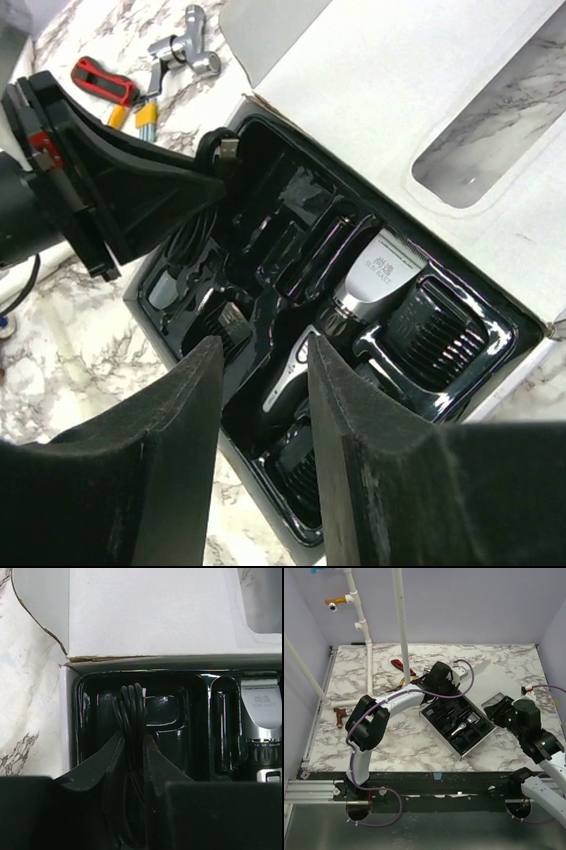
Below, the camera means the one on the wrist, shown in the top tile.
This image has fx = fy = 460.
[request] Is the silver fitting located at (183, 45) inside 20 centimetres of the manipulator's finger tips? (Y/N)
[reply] N.
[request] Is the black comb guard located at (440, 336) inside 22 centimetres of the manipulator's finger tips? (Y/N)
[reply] Y.
